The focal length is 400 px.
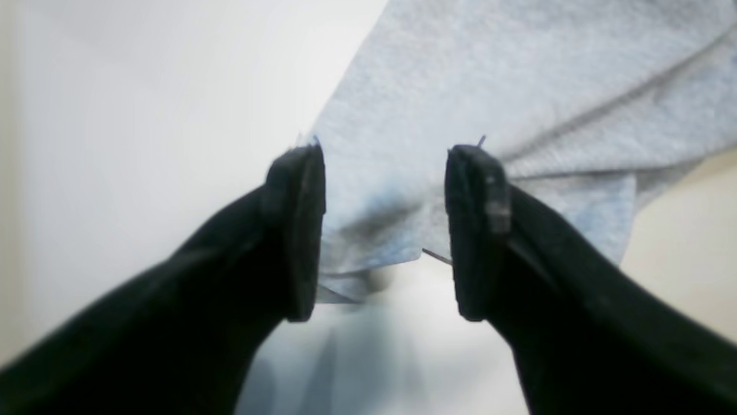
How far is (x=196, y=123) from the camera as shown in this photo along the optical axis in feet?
0.77

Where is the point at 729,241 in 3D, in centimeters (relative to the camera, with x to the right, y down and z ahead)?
(21.7, 2.1, 22.9)

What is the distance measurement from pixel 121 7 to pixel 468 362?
285 mm

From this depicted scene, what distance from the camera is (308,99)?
0.24 metres

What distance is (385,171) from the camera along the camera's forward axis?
0.22m

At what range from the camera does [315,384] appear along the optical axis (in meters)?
0.21

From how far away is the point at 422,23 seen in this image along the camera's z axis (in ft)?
0.78

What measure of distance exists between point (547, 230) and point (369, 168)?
0.506 ft

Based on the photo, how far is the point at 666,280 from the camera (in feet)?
0.73

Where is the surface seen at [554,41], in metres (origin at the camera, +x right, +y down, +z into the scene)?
(0.115, -0.102, 0.241)

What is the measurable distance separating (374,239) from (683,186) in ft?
0.63

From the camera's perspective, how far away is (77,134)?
0.23 meters

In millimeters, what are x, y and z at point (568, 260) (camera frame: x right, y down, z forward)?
(34, 9, 67)

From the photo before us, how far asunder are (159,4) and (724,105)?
0.35 meters

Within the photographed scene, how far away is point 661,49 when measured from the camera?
0.778 feet

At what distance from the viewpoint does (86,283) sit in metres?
0.22

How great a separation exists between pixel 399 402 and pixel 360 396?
0.02 meters

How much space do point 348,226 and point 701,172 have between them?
0.720ft
